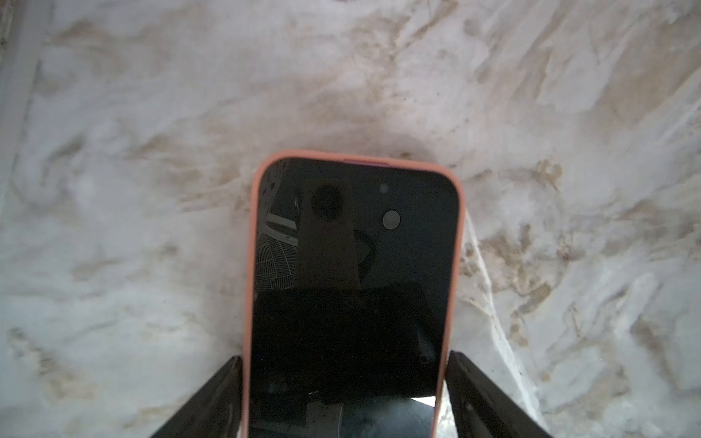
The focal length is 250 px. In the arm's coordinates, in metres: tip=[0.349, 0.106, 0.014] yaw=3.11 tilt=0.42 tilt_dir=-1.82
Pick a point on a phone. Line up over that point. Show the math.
Phone: at (315, 335)
Spot straight below the gripper: (343, 373)
Gap right in the picture ≈ -0.011 m
Gap up in the picture ≈ 0.018 m
Picture right, in the arm's axes = (cos(yaw), sin(yaw)) = (cos(3.11), sin(3.11)) = (-1.000, 0.032)
Picture up, in the arm's axes = (-sin(yaw), cos(yaw)) = (-0.032, -1.000)
Move = gap right * picture right + gap up * picture up = -0.011 * (-1.000, 0.032) + 0.018 * (-0.032, -1.000) = (0.010, -0.018) m
Goal = tip + move = (0.349, 0.106) + (0.010, -0.018) = (0.359, 0.088) m
Length of the move = sqrt(0.010^2 + (-0.018)^2) = 0.021 m
Lined up already (within 0.02 m)? 0.021 >= 0.02, so no
